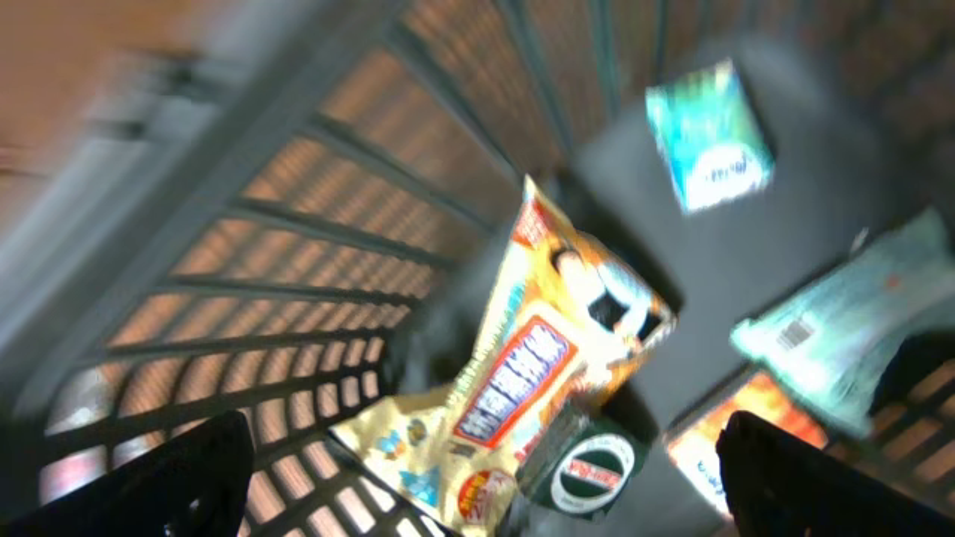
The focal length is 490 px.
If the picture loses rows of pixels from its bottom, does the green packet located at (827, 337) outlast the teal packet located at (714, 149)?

no

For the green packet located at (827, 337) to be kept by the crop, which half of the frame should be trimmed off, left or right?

left

